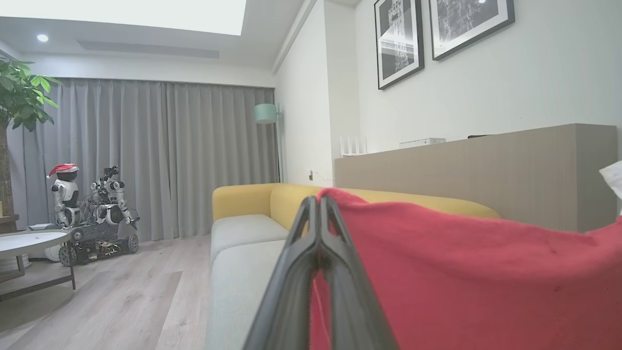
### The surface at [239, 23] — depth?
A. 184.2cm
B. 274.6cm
B

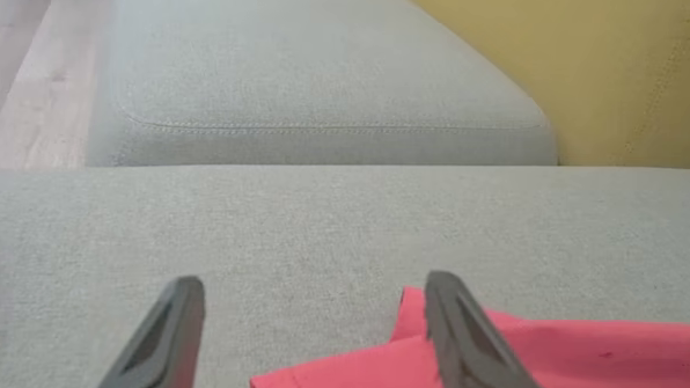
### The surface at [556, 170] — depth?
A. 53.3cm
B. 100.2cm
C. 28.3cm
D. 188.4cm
A

